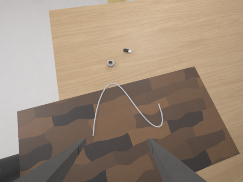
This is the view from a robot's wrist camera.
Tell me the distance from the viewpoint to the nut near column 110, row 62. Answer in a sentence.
Looking through the camera, the nut near column 110, row 62 is about 17.9 inches away.
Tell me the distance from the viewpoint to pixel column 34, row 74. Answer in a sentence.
Looking through the camera, pixel column 34, row 74 is about 54.1 inches away.
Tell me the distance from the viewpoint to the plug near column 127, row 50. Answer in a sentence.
Looking through the camera, the plug near column 127, row 50 is about 18.6 inches away.
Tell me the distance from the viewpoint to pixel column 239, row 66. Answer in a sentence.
Looking through the camera, pixel column 239, row 66 is about 19.8 inches away.
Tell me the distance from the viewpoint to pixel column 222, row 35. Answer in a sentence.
Looking through the camera, pixel column 222, row 35 is about 21.6 inches away.
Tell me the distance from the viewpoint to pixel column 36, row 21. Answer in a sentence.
Looking through the camera, pixel column 36, row 21 is about 63.0 inches away.
